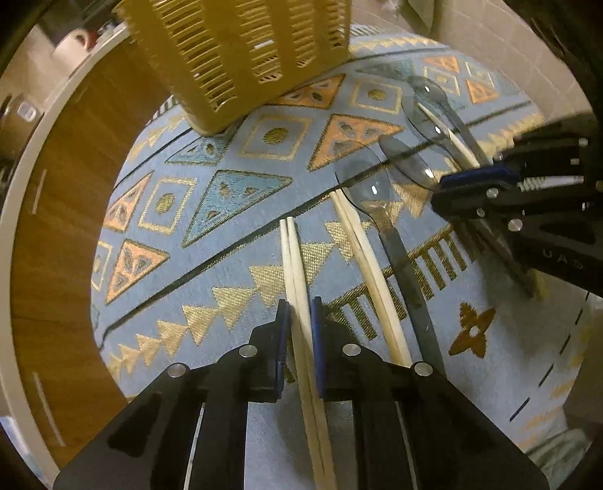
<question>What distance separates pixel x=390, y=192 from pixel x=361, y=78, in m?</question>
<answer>The actual distance between pixel x=390, y=192 and pixel x=361, y=78 is close to 0.134 m.</answer>
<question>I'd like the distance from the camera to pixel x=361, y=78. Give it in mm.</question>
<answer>The estimated depth of pixel x=361, y=78 from the camera is 178 mm.</answer>
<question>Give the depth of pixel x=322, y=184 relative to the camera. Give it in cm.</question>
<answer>From the lens, pixel x=322, y=184 is about 15.1 cm away.</answer>
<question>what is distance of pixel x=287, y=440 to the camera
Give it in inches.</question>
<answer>Along the camera's viewing axis, pixel x=287, y=440 is 4.3 in out.</answer>
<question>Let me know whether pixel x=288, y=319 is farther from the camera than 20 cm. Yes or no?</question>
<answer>no</answer>
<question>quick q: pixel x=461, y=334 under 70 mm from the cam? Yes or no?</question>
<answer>no</answer>
